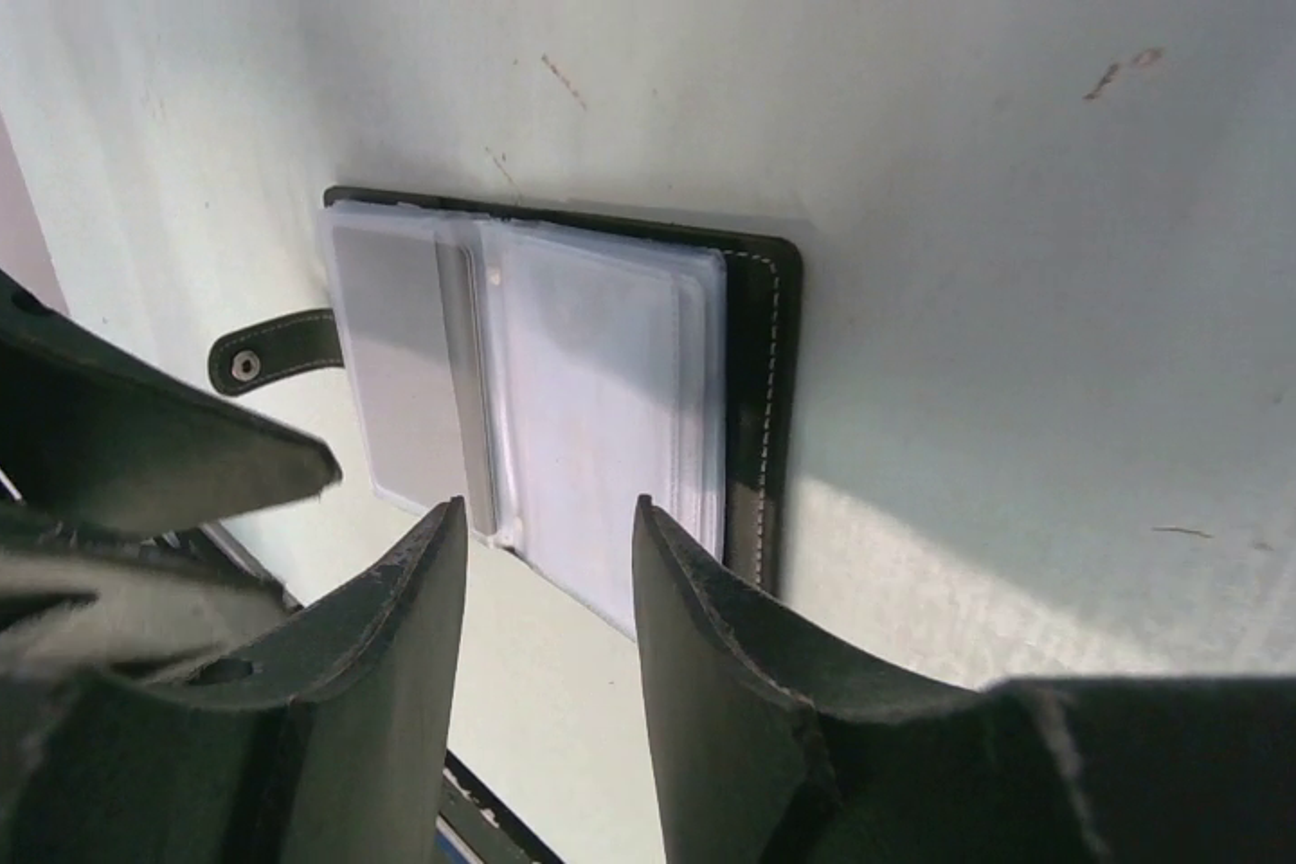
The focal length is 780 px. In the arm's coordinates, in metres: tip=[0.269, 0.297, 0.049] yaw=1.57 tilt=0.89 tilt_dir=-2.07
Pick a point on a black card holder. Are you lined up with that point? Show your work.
Black card holder: pixel (764, 261)
Spot straight below the gripper: (653, 462)
Gap right in the picture ~ 0.018 m
Gap up in the picture ~ 0.048 m
Picture right, in the arm's axes = (cos(yaw), sin(yaw)) = (cos(1.57), sin(1.57)) = (0.001, 1.000)
Picture up, in the arm's axes = (-sin(yaw), cos(yaw)) = (-1.000, 0.001)
Move = gap right * picture right + gap up * picture up = 0.018 * (0.001, 1.000) + 0.048 * (-1.000, 0.001) = (-0.048, 0.018) m
Target = tip + move = (0.269, 0.297) + (-0.048, 0.018) = (0.221, 0.315) m
Distance to move = sqrt((-0.048)**2 + 0.018**2) = 0.051 m
Lined up (within 0.02 m)? 0.051 >= 0.02, so no
